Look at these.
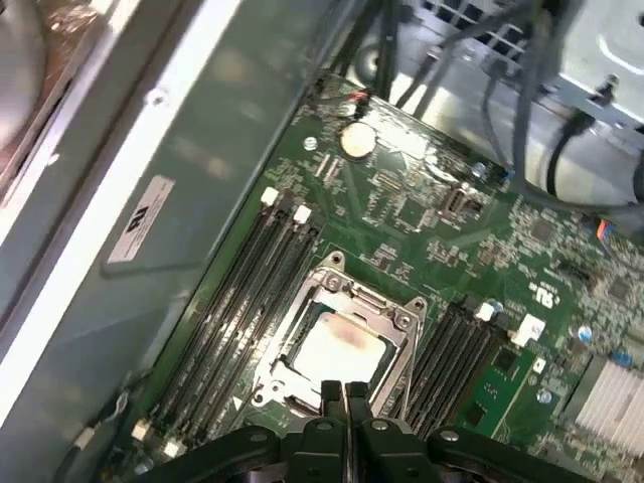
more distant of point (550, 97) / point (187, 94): Point (550, 97).
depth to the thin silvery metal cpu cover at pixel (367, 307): 23 centimeters.
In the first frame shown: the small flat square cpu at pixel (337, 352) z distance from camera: 23 centimeters.
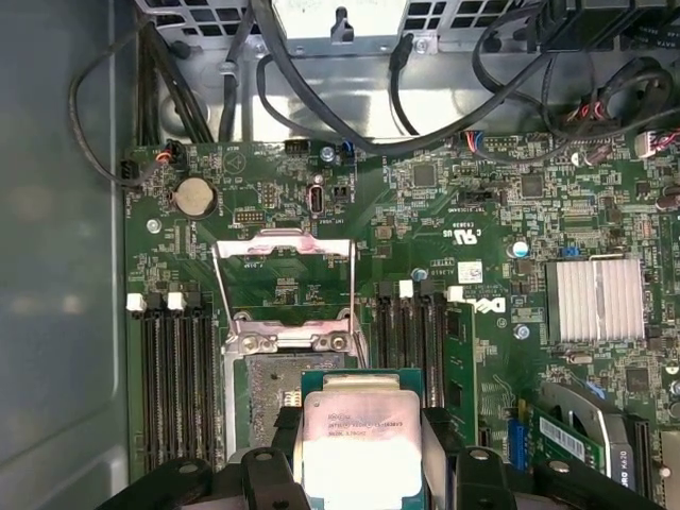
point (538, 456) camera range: 20 centimeters.
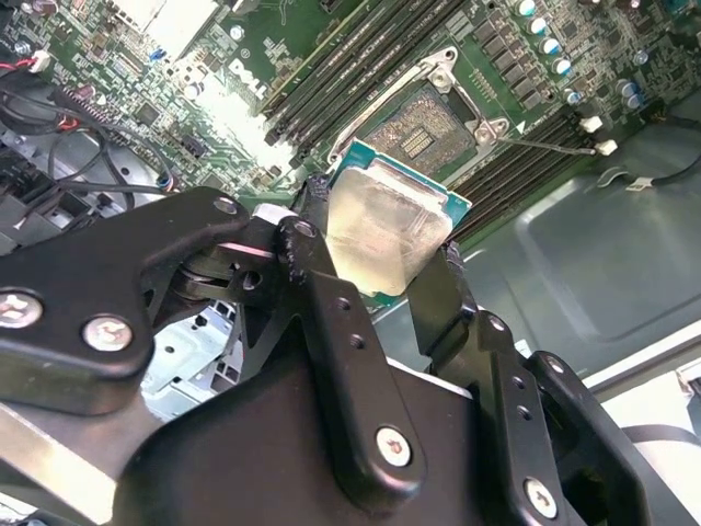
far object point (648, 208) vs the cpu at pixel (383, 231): Point (648, 208).
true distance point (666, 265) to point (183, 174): 29 centimeters.
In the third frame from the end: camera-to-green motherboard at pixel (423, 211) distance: 24 centimeters.
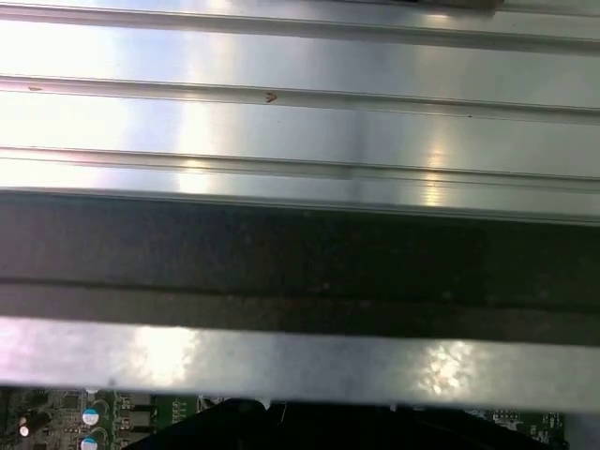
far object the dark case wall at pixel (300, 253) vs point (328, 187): Point (328, 187).
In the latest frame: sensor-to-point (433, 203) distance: 22 centimeters.
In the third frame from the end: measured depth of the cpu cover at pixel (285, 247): 22 centimeters.
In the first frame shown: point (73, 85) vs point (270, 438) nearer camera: Point (270, 438).
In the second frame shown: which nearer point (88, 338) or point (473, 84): Point (88, 338).
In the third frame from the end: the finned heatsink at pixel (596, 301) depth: 21 centimeters.
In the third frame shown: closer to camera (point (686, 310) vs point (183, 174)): Point (686, 310).
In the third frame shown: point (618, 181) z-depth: 27 centimeters.
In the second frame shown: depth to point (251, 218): 23 centimeters.
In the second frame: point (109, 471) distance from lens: 21 centimeters.
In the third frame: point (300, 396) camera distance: 7 centimeters.
